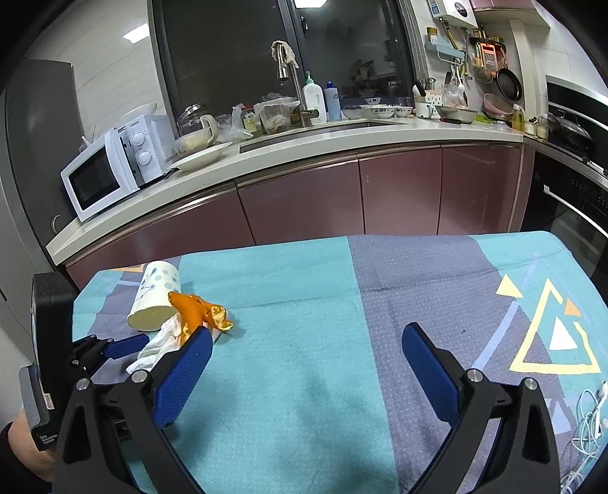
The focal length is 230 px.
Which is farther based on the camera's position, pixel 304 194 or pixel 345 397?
pixel 304 194

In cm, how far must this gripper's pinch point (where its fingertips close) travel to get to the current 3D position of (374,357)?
7.9

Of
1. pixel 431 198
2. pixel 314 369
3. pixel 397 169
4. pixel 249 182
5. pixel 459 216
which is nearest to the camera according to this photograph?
pixel 314 369

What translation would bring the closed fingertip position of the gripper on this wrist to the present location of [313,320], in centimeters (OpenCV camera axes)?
(0.6, 1.7, 8.3)

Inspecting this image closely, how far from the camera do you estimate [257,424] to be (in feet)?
0.47

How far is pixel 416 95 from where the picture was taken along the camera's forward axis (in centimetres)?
101.9

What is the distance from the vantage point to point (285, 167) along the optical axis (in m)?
0.56

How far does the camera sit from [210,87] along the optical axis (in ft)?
2.80

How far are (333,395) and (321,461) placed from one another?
0.173 ft

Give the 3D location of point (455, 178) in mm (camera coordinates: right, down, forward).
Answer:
(570, -322, 712)

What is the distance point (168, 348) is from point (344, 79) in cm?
145.2

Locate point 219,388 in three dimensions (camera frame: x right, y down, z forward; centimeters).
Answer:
(-7.5, 10.9, 17.0)

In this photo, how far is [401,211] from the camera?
0.73 meters

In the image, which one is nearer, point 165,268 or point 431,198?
point 165,268

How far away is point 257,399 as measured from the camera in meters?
0.16

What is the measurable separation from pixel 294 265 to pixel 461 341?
0.20m

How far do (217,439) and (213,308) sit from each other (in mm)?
124

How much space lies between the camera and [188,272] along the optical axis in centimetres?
31.2

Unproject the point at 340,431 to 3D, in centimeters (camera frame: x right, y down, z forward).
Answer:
(2.4, 11.6, 12.9)

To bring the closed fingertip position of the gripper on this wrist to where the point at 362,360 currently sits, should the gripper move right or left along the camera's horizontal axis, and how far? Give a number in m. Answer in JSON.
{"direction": "right", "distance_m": 0.044}

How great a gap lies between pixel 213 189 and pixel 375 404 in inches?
22.59

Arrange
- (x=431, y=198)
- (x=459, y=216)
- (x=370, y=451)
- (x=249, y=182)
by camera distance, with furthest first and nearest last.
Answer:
1. (x=459, y=216)
2. (x=431, y=198)
3. (x=249, y=182)
4. (x=370, y=451)

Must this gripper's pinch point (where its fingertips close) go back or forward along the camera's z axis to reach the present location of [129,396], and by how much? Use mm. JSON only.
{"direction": "back", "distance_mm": 76}

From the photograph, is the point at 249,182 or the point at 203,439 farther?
the point at 249,182

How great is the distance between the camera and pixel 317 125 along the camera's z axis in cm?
93.5

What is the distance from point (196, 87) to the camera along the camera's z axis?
2.712ft

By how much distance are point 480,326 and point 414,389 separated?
8.8 centimetres
